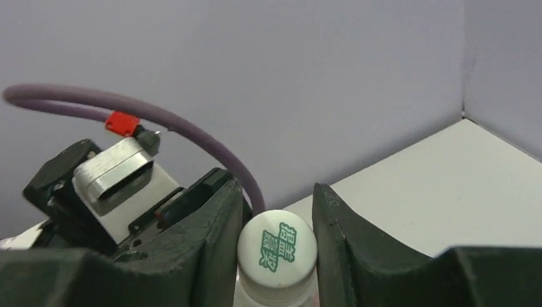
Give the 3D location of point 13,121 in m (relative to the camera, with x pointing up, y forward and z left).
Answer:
(0.050, 0.565, 0.400)

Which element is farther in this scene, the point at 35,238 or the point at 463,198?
the point at 463,198

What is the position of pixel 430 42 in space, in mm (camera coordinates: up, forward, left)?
(233, 732, -335)

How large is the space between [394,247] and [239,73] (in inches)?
23.07

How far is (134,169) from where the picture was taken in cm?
22.9

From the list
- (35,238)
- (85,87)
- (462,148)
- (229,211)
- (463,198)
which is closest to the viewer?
(229,211)

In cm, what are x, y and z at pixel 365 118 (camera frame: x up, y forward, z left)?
(7.8, 78.2, -20.8)

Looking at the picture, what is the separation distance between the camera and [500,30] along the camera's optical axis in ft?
2.157

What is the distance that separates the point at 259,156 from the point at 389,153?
335mm

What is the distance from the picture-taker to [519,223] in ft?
2.063

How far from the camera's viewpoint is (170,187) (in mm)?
276

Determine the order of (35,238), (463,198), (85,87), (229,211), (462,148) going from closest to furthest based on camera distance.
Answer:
(229,211) < (35,238) < (85,87) < (463,198) < (462,148)

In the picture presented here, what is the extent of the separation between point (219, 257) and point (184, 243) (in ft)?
0.055

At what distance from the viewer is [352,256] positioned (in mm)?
76

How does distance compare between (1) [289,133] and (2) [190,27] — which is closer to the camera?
(2) [190,27]

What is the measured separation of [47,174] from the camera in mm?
294

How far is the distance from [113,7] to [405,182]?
0.649 metres

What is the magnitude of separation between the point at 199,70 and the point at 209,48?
4.2 centimetres

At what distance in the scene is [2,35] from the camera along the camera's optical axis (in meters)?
0.501

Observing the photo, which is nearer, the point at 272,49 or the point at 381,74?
the point at 272,49

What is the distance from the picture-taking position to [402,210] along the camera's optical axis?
0.729 metres

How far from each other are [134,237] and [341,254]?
20.8cm

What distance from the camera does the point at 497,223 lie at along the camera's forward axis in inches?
25.25
